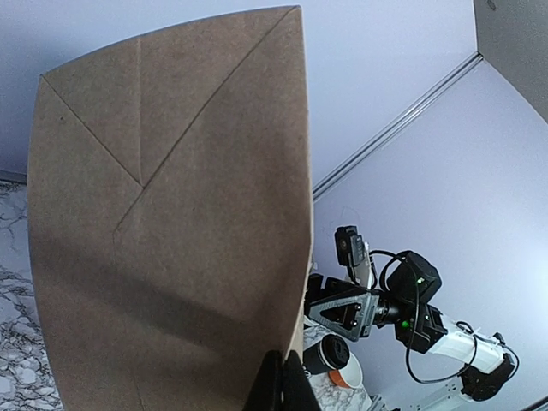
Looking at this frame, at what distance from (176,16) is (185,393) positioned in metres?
0.47

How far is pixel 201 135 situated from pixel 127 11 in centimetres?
38.8

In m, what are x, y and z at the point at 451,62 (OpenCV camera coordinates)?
(0.557, -0.479, 0.737)

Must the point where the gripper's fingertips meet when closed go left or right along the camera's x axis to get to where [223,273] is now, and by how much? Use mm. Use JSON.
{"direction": "left", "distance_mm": 20}

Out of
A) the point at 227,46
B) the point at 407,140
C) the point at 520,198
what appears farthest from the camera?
the point at 407,140

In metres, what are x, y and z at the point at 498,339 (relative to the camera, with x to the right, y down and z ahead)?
(0.433, 0.253, 0.418)

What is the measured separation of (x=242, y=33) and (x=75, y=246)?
112 millimetres

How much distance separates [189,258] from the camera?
9.9 centimetres

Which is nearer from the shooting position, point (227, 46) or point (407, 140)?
point (227, 46)

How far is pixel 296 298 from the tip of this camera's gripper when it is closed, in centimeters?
2.4

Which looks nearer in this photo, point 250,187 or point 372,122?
point 250,187

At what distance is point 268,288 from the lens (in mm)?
95

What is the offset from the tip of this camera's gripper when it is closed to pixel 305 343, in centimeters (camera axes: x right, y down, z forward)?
(6.8, 30.3, 62.7)

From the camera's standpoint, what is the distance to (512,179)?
656mm

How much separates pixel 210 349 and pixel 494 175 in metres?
0.91

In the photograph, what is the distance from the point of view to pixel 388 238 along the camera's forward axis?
87.0cm

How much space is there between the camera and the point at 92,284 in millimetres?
105

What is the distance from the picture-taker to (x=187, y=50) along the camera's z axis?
0.10 metres

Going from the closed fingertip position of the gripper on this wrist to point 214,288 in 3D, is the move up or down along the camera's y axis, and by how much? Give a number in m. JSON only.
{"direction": "up", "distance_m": 0.026}

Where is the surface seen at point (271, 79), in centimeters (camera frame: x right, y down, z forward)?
(-0.3, -4.6, 9.4)

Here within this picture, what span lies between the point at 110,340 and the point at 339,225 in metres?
0.92

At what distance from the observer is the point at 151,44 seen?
0.10 meters

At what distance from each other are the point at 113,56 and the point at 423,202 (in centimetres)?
88.7

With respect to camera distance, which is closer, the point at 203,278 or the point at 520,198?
the point at 203,278

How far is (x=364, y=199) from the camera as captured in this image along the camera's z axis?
93.6cm

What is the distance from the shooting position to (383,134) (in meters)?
0.90

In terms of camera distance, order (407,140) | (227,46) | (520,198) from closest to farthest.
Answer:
(227,46)
(520,198)
(407,140)
